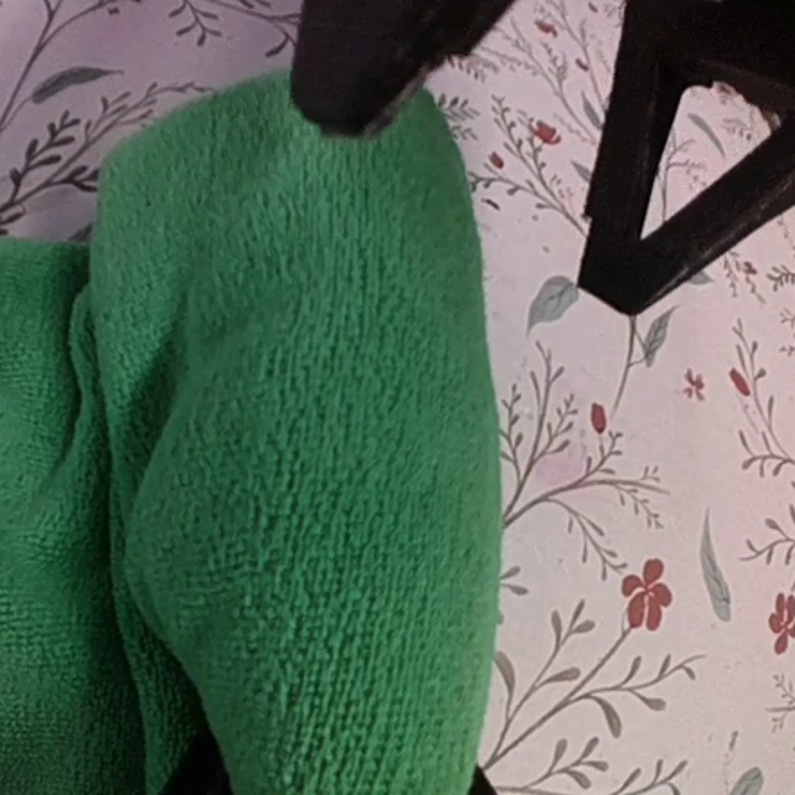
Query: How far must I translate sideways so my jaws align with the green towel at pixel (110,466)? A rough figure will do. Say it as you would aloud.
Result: left: thirty-eight millimetres
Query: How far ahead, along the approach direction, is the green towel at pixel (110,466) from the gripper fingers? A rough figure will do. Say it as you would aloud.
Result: twenty-four millimetres
